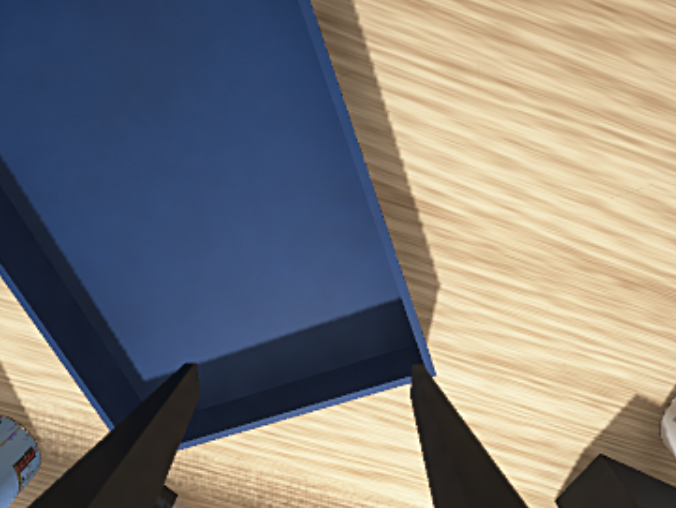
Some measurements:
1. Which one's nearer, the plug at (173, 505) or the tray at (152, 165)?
The tray is nearer the lens.
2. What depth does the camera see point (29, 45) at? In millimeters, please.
Estimated at 216 millimeters.
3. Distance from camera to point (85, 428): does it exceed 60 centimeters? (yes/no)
no
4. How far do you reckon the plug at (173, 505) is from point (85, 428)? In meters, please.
~0.082 meters
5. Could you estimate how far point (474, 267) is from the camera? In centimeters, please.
It's 24.6 centimeters away.
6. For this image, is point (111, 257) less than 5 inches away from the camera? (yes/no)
no
